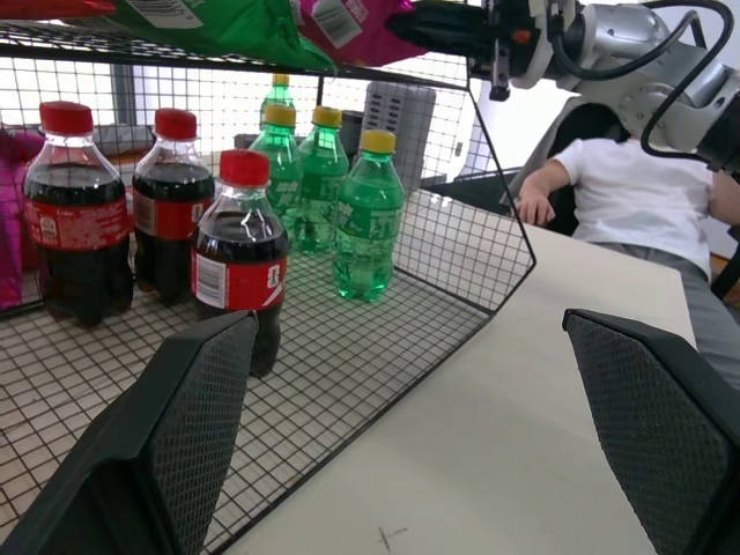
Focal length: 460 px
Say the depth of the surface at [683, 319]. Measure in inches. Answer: About 21.2 inches
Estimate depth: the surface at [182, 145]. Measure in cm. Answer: About 33.4 centimeters
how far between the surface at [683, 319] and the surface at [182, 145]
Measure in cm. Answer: About 57.1 centimeters
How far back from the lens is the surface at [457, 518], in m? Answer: About 0.251 meters
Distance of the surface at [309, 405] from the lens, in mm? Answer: About 312 millimeters
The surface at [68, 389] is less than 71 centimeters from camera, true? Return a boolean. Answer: True
